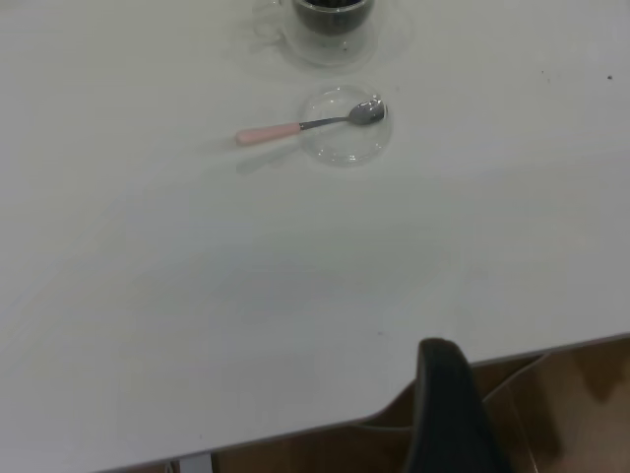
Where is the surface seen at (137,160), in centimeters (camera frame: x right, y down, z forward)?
(-16.4, -7.4, 54.0)

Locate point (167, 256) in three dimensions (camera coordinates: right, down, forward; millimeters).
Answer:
(-128, 11, 501)

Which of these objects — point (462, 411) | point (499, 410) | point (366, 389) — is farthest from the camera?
point (499, 410)

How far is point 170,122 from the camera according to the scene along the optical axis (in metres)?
0.56

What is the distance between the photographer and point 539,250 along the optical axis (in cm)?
49.7

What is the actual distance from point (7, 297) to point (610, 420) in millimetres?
1099

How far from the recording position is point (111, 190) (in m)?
0.53

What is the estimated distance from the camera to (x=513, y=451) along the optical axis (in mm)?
1151

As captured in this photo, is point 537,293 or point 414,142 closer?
point 537,293

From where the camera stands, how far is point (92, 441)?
1.446 feet

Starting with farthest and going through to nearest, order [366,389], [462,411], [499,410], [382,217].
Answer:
1. [499,410]
2. [382,217]
3. [366,389]
4. [462,411]

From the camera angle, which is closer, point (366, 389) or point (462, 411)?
point (462, 411)

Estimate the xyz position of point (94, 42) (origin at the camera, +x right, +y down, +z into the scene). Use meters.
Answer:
(-0.223, -0.197, 0.597)

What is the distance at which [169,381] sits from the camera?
0.46 metres

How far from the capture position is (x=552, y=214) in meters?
0.51

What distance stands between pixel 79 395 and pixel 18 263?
127 mm

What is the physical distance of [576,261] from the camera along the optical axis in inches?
19.38

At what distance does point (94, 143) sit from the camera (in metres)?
0.55

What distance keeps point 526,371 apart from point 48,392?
983 mm

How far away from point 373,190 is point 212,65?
20.5 cm

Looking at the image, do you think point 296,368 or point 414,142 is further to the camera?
point 414,142

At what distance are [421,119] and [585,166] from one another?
147 mm

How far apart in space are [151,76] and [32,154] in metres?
0.13
